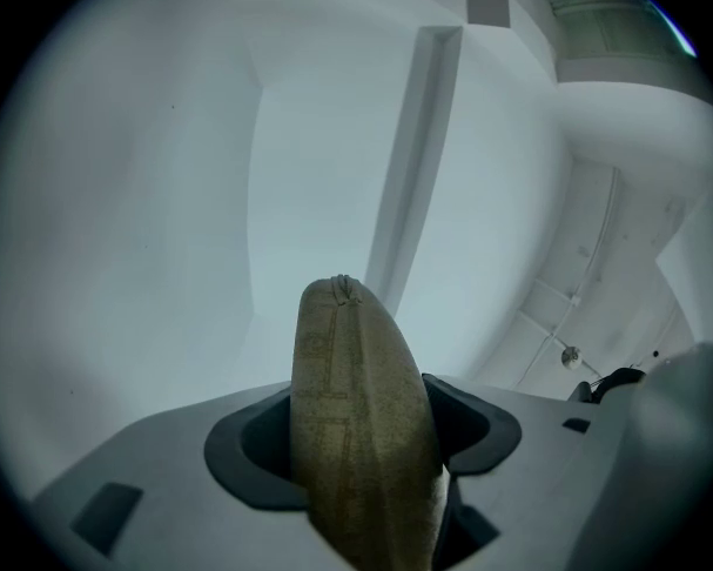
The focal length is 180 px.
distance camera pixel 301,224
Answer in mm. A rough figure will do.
approx. 750 mm
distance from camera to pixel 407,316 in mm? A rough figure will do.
approx. 994 mm
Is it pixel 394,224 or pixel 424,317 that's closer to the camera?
pixel 394,224
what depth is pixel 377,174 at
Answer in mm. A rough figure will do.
approx. 725 mm
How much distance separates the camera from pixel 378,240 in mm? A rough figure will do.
approx. 882 mm
